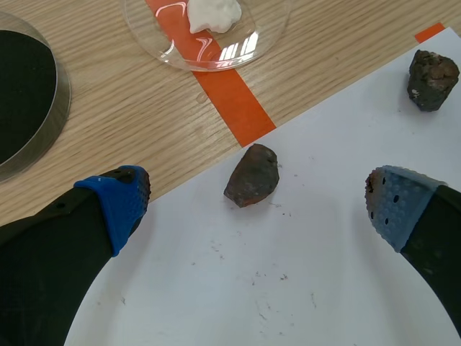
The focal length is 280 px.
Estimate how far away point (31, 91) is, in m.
0.13
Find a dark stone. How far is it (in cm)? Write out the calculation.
Pixel: (251, 177)
Edges: (237, 204), (273, 151)
Span in the image = sqrt((273 - 237)^2 + (204 - 151)^2) = 64 px
Real span ≈ 2.7 cm
Distance from the camera = focal length * real span / span in the image = 280 * 2.7 / 64 = 11.8 cm
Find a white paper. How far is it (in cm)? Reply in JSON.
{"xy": [288, 288], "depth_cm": 12.0}
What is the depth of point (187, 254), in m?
0.12
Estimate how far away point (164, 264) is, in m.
0.12
